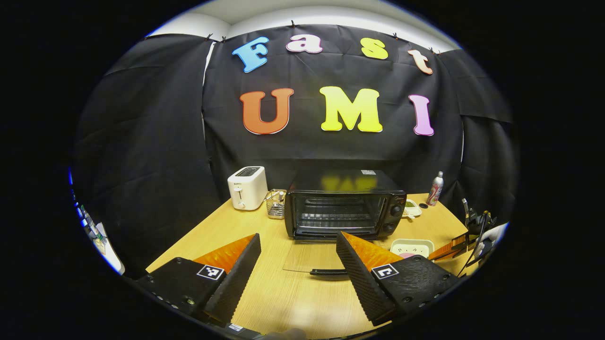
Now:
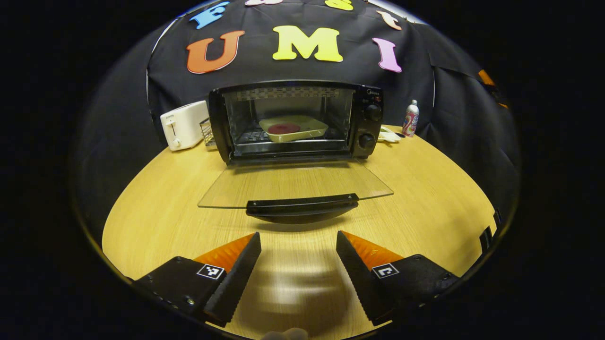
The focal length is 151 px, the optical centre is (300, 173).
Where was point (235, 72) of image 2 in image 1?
[288, 139]
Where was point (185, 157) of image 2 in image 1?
[249, 218]
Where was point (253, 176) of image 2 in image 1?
[308, 247]
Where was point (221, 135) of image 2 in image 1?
[290, 220]
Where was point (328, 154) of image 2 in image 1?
[361, 237]
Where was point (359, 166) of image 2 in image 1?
[381, 243]
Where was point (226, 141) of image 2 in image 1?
[293, 224]
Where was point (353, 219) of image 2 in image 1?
hidden
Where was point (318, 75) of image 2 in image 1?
[360, 149]
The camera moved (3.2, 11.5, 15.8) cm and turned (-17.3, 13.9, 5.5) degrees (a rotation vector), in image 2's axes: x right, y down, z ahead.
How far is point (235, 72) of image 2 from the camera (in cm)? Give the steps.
In image 1: (288, 139)
Lens distortion: too large to triangulate
Depth by eye ≈ 47.1 cm
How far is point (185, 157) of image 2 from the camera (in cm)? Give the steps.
In image 1: (249, 218)
Lens distortion: too large to triangulate
Depth by eye ≈ 35.4 cm
